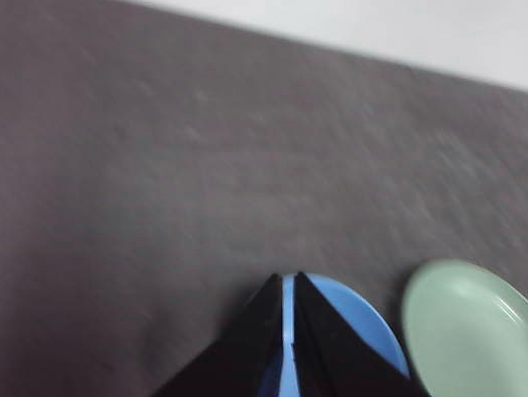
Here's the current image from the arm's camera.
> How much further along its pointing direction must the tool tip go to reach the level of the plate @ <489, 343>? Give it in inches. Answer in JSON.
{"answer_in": 11.0}
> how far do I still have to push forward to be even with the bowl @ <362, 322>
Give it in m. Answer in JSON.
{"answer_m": 0.212}
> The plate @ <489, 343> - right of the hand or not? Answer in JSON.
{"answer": true}
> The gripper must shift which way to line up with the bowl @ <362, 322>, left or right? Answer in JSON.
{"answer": "right"}
